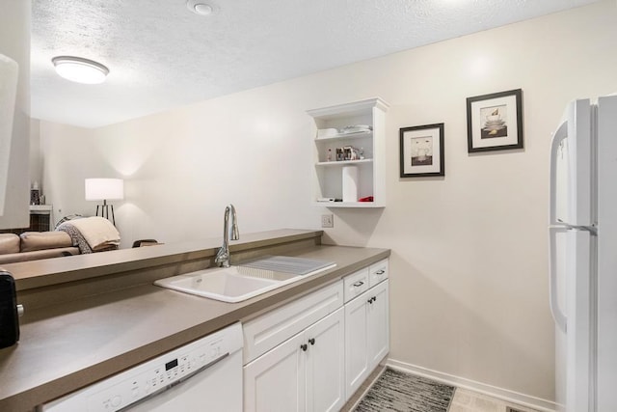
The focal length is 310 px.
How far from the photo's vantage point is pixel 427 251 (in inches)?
92.0

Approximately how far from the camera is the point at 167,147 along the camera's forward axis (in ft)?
12.9

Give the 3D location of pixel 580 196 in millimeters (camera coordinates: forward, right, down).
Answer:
(1089, 942, -33)

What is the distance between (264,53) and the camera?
246 cm

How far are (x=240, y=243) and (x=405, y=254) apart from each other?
125cm

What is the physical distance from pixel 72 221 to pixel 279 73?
8.84 feet

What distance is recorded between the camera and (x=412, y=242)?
2.39 meters

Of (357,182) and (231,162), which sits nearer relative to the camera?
(357,182)

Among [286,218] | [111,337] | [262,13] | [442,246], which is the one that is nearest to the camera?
[111,337]

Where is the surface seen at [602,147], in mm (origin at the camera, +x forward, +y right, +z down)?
(1050, 979, -196)

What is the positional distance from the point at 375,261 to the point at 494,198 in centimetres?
90

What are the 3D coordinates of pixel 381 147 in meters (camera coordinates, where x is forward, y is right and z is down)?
(2.41, 0.56, -0.45)

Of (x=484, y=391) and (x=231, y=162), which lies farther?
(x=231, y=162)

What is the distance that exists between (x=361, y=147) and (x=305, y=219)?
83 cm

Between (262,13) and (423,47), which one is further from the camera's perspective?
(423,47)

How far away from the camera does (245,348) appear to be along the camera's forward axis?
3.83 feet

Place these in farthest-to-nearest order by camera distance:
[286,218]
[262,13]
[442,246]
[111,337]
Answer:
[286,218] → [442,246] → [262,13] → [111,337]

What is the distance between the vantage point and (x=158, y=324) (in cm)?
98

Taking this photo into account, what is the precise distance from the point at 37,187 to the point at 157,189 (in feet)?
8.57

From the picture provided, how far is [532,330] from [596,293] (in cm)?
113

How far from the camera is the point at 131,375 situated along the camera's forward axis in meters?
0.80

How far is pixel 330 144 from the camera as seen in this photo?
274 cm

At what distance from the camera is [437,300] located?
2.30 meters
